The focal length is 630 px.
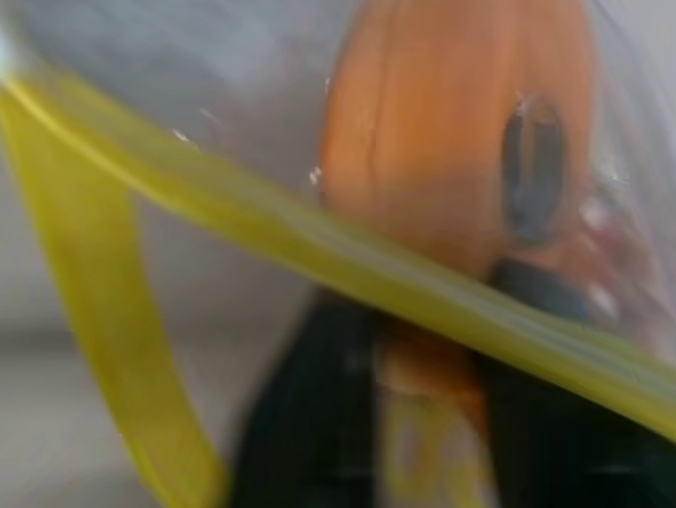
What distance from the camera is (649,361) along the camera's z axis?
71 mm

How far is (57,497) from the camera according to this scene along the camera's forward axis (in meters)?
0.104

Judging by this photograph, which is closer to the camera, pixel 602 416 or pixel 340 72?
pixel 602 416

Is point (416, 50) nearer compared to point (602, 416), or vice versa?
point (602, 416)

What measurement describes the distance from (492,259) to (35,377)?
0.260ft

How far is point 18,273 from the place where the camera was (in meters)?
0.113

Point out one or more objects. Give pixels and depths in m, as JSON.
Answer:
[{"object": "orange snack", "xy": [465, 108], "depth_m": 0.081}]

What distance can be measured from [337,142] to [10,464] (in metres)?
0.073

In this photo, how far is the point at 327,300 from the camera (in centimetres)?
7.8

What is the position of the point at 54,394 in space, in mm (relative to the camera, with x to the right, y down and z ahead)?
(-48, 24, 109)

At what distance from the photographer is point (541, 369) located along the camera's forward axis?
2.54 inches

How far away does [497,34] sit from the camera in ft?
0.283

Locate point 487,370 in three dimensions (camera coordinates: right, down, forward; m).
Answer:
(0.016, 0.013, 0.068)

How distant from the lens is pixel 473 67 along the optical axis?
0.083 metres

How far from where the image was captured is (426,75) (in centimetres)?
8.2

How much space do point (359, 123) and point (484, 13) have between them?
26mm

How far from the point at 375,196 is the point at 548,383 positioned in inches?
1.24
